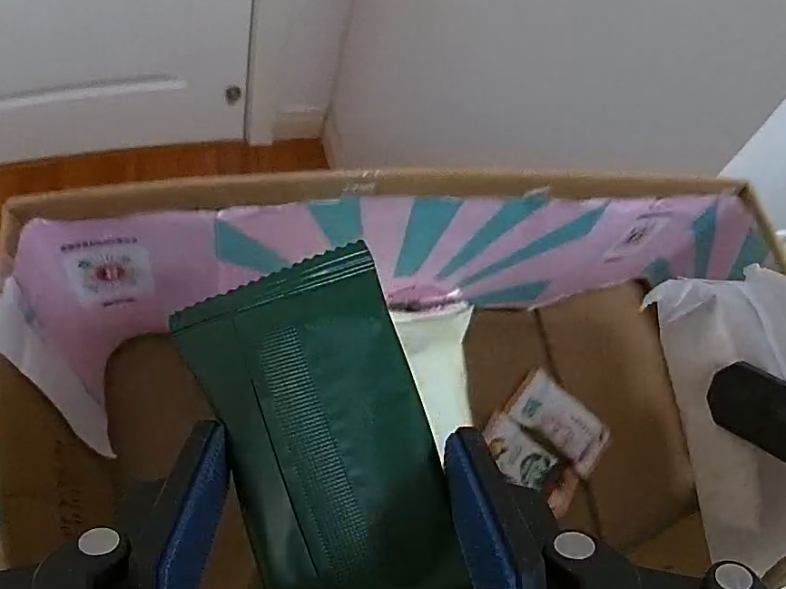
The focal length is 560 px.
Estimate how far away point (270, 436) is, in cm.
11.7
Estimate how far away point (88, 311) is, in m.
0.189
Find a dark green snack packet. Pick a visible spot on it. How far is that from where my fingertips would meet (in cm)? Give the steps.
Where the fingertips would meet: at (339, 440), depth ≈ 13.1 cm
Dark green snack packet: at (295, 358), depth ≈ 12.5 cm
Ahead = object depth - fingertip depth = 12.5 - 13.1 = -0.6 cm
Right of the fingertips ≈ -1.0 cm
Down from the fingertips ≈ -2.1 cm
Distance = √(ahead² + right² + down²) = √((-0.6)² + (-1.0)² + (-2.1)²) = 2.4 cm
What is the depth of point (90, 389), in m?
0.188
